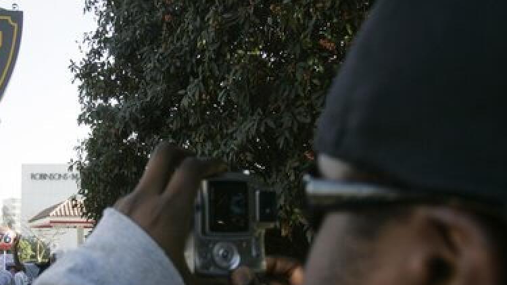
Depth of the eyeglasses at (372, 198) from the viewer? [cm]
59.8cm.
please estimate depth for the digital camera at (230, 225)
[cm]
80.8cm.
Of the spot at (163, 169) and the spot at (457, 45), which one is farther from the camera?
The spot at (163, 169).
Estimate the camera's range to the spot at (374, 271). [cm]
59.6cm.
